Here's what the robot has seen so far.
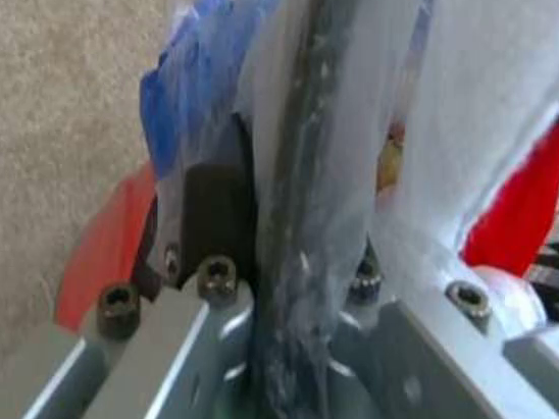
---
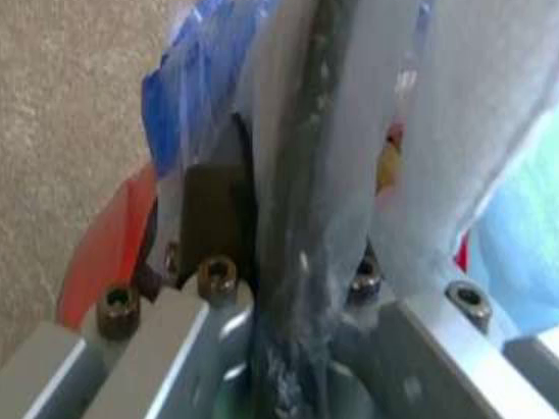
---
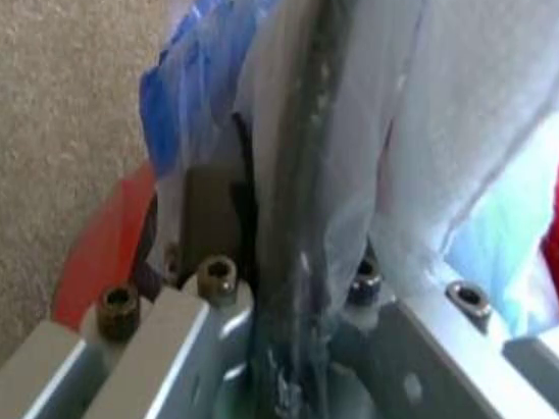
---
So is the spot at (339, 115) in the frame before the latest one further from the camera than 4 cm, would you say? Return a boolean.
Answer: true
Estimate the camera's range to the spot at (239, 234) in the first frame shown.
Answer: 10.3 cm
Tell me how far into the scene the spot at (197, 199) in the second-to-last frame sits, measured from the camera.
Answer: 10.6 cm
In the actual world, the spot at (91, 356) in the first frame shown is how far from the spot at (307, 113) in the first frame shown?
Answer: 4.7 cm
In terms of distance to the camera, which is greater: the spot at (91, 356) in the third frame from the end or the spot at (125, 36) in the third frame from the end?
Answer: the spot at (125, 36) in the third frame from the end
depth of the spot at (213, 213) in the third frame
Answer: 10.4 cm
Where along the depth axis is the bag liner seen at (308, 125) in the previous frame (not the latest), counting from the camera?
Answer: 8.7 cm
